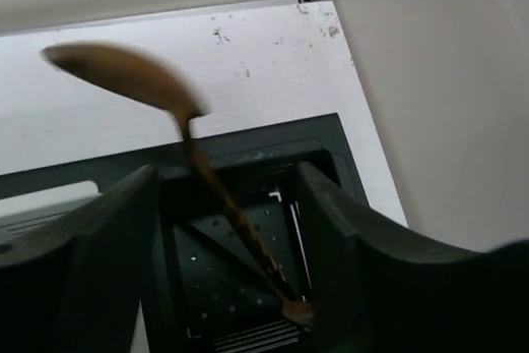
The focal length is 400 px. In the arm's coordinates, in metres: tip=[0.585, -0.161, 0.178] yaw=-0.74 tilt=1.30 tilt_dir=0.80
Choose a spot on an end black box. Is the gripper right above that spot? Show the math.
End black box: at (260, 146)
Where the gripper would land: (221, 193)
Gap right in the image ≈ 0.016 m
Gap up in the image ≈ 0.017 m
Image right, in the arm's axes = (cos(yaw), sin(yaw)) = (cos(-0.74), sin(-0.74)) = (0.738, -0.674)
Image up, in the arm's axes = (-sin(yaw), cos(yaw)) = (0.674, 0.738)
Move = gap right × image right + gap up × image up = 0.016 × (0.738, -0.674) + 0.017 × (0.674, 0.738) = (0.023, 0.002) m
Target = tip + move = (0.585, -0.161) + (0.023, 0.002) = (0.608, -0.159) m
Length of the move = √(0.023² + 0.002²) = 0.023 m
Lined up (within 0.02 m)? 0.023 ≥ 0.02, so no
